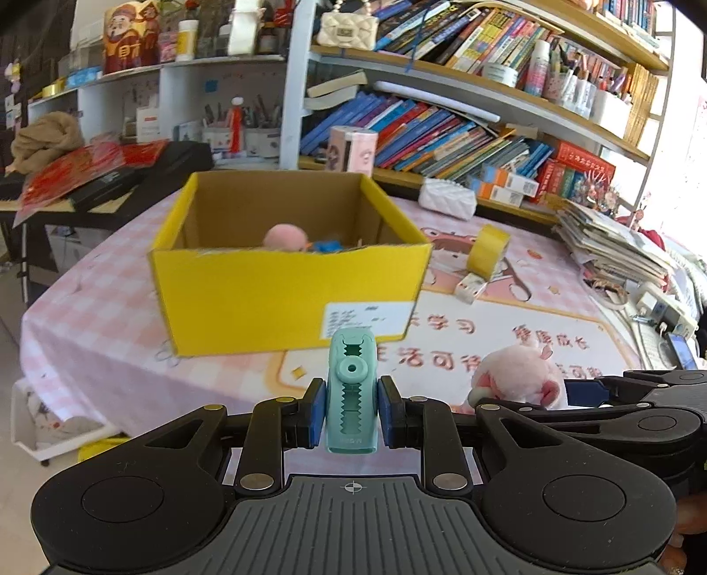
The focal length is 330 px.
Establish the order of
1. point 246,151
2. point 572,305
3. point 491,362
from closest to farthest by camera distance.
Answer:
point 491,362
point 572,305
point 246,151

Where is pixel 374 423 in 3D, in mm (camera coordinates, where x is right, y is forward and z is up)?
(7, 122, -46)

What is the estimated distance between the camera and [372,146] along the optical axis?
0.512 meters

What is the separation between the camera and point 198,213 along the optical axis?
1.315 ft

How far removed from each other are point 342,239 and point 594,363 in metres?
0.414

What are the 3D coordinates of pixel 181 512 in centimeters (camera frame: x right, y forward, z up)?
(-3.3, 4.6, -3.9)

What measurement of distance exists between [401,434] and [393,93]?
802 millimetres

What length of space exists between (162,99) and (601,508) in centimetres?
105.7

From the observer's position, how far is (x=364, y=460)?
29.0 cm

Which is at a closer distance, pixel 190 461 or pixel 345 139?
pixel 190 461

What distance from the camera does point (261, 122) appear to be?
81.4 cm

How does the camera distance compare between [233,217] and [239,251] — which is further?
[233,217]

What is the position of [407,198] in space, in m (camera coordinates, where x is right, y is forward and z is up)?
(0.123, 0.750, 0.254)

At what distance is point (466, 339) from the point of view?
37.0 cm

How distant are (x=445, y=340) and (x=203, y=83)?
3.507 feet

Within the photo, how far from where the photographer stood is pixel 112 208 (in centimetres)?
50.1

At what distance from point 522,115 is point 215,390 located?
3.428 feet

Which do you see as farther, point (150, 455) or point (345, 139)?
point (345, 139)

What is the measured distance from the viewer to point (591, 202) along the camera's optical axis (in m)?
0.684

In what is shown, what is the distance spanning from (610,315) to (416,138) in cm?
58.7

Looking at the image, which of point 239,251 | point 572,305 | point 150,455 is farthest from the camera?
point 572,305

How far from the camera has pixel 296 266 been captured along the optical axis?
257 mm

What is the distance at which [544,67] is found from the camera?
1.714ft
